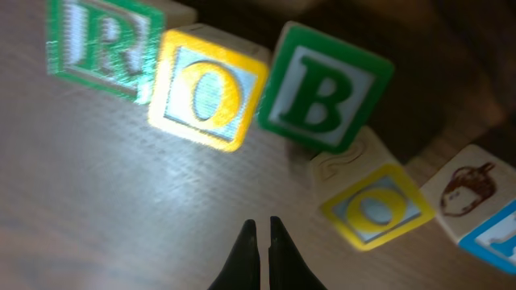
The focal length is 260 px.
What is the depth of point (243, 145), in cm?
11.6
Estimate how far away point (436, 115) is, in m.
0.103
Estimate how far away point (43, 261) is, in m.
0.163
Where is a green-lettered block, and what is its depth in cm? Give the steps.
Location: (328, 79)
Edge pixels: (301, 143), (342, 41)
Size in the image = √((342 − 301)² + (143 − 41)²) = 110 px
True size ≈ 3.0 cm
Depth = focal length × true size ÷ size in the image = 260 × 3.0 ÷ 110 = 7.1 cm
